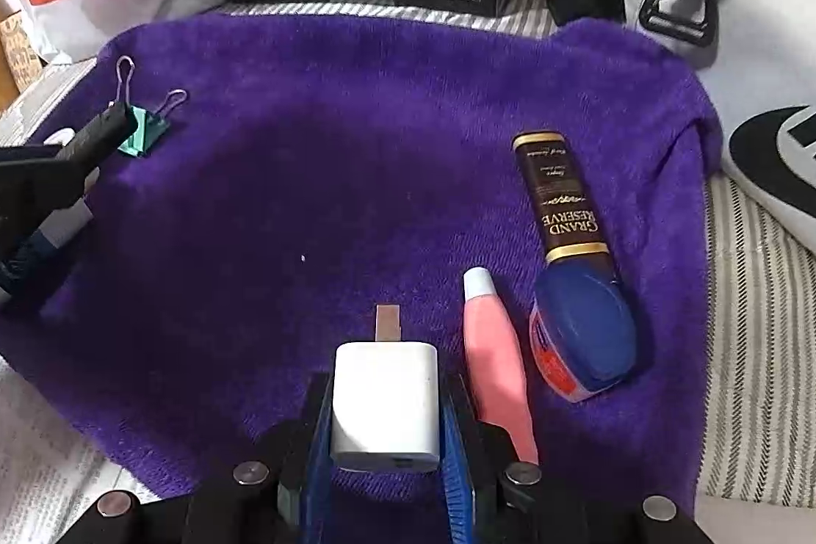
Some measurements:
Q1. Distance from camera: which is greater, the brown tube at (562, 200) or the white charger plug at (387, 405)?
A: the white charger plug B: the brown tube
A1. B

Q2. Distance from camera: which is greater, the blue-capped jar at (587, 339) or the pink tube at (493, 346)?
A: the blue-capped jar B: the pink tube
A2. B

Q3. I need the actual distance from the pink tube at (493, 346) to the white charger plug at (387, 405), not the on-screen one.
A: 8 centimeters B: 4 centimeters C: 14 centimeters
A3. B

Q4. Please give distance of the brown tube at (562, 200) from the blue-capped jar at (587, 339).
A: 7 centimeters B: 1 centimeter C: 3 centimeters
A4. A

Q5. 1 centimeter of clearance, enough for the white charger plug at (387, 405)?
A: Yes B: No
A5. B

